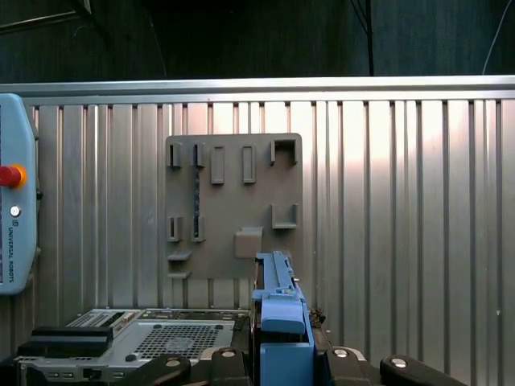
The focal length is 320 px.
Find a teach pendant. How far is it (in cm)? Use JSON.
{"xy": [12, 202], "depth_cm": 45.3}
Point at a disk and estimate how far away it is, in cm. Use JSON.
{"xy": [282, 309], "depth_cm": 13.3}
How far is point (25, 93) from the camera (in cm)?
49.5
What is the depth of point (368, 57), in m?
1.237
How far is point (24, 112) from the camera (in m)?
0.457
